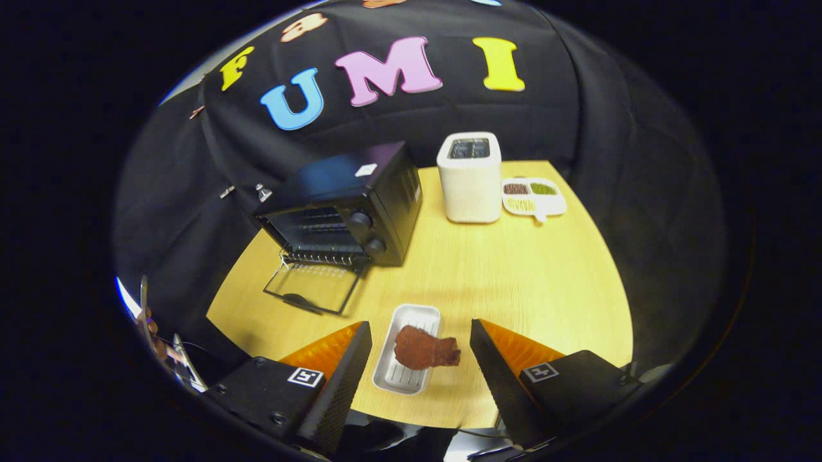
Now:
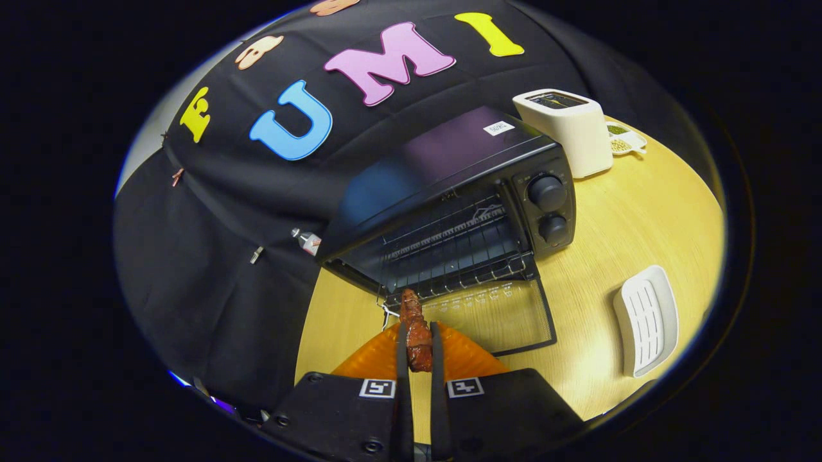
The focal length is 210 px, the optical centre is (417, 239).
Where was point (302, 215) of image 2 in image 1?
[272, 172]
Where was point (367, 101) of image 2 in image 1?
[353, 101]
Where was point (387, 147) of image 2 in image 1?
[353, 143]
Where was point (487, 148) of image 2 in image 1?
[344, 185]
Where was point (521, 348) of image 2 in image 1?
[333, 310]
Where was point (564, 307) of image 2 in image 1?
[368, 297]
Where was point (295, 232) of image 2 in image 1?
[259, 187]
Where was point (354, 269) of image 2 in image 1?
[274, 228]
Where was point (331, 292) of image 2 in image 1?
[264, 240]
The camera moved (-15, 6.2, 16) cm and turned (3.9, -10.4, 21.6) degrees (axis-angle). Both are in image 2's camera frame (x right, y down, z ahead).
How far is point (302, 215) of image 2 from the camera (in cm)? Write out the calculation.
In image 1: (272, 172)
Lens distortion: too large to triangulate
Estimated depth ~ 76.0 cm
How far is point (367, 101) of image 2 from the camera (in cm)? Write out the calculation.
In image 1: (353, 101)
Lens distortion: too large to triangulate
Estimated depth ~ 50.6 cm
